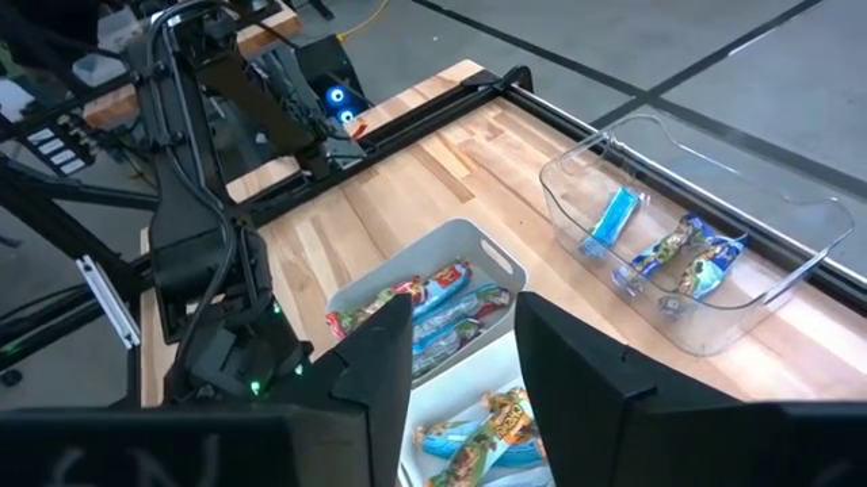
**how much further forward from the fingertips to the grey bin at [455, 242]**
Around 16 in to go.

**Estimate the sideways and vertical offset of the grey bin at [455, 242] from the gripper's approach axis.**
You'd move 1 in to the right and 5 in down.

